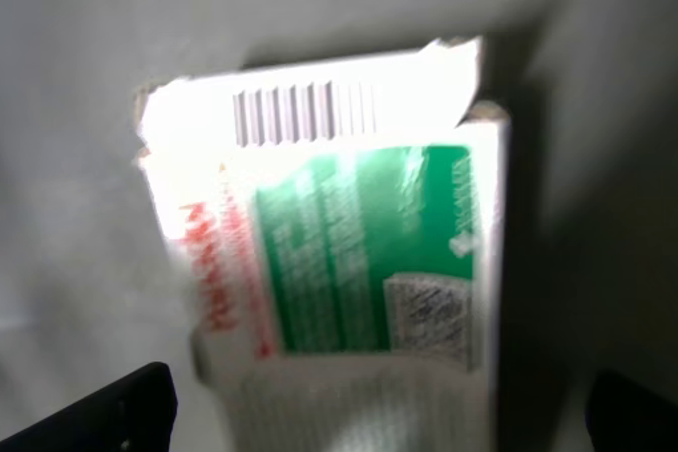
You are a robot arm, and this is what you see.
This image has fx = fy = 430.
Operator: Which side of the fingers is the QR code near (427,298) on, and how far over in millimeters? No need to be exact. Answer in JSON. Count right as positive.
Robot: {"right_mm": 7}
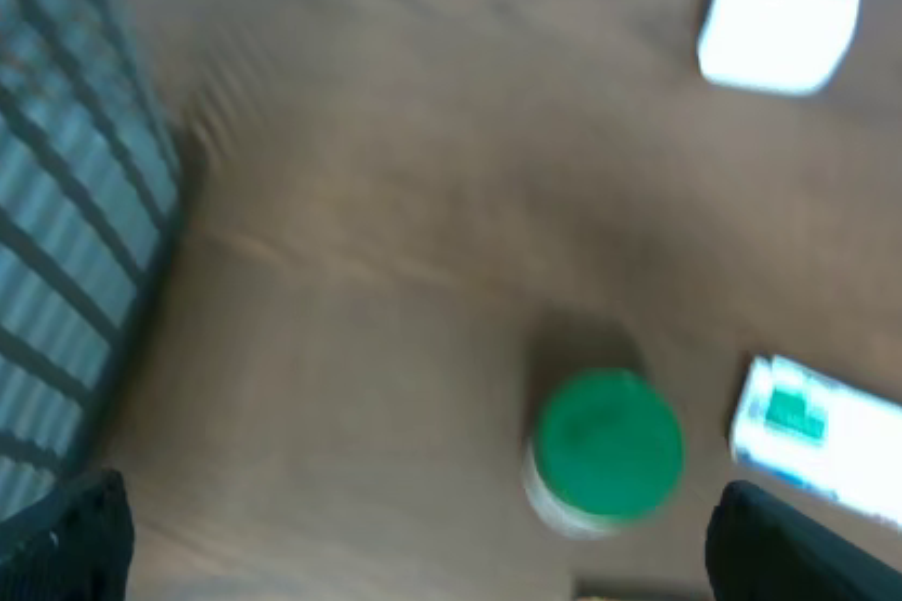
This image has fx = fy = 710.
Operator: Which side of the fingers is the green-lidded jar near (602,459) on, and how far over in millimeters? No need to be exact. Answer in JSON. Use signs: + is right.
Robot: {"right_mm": 83}
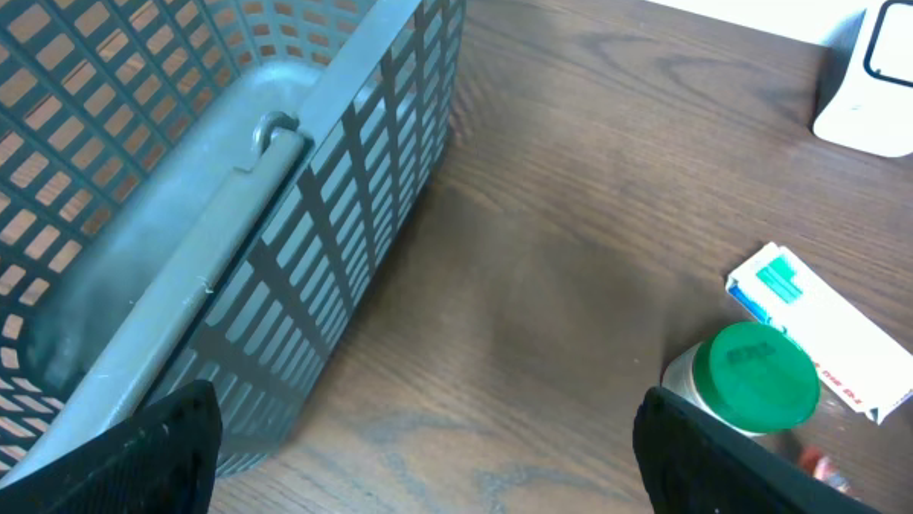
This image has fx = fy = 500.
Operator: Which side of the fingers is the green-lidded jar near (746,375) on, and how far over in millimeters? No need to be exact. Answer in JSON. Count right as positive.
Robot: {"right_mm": 196}
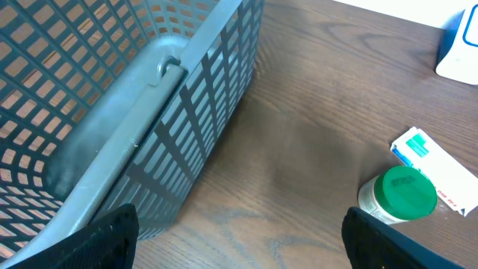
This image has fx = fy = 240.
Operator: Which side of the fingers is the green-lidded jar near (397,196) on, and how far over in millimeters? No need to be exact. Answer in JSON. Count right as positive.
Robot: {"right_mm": 194}
